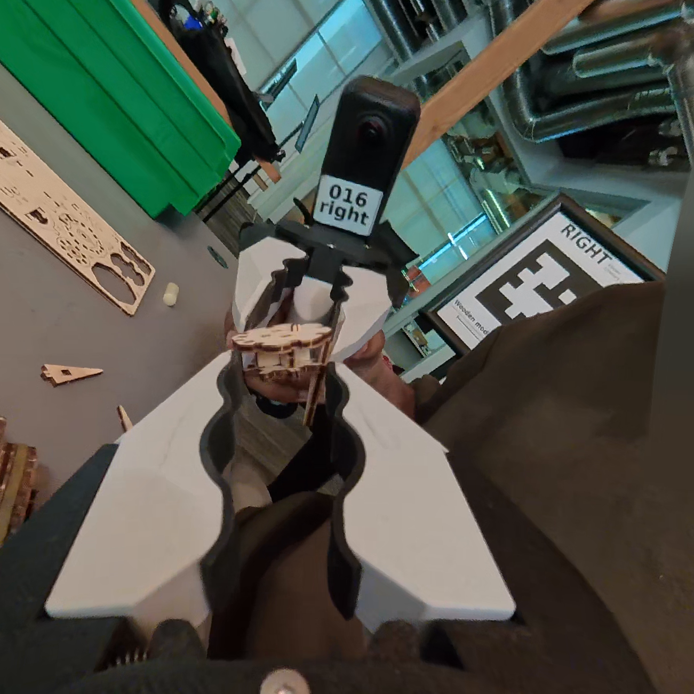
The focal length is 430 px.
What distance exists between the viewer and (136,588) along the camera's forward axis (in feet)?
0.19

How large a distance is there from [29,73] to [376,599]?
1.582 ft

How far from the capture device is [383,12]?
5437 mm

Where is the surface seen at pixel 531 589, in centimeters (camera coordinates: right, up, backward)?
(2.8, -3.8, -6.6)

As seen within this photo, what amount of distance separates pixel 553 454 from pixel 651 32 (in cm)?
294.8

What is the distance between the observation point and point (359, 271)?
0.24 metres

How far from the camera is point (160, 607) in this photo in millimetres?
56

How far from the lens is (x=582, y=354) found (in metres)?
0.31

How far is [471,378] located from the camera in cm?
38.2

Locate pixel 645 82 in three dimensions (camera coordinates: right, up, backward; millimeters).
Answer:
(1772, 1552, -3146)

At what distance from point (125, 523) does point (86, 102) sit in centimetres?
43.1

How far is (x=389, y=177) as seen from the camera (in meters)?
0.27

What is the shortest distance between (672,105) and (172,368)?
3.48 m

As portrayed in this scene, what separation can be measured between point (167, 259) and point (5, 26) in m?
0.21

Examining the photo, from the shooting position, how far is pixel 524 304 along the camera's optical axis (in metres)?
0.82

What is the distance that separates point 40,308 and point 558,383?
0.31m

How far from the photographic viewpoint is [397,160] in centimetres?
26.9

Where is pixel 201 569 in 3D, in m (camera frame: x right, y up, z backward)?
(-0.023, -0.036, -0.062)
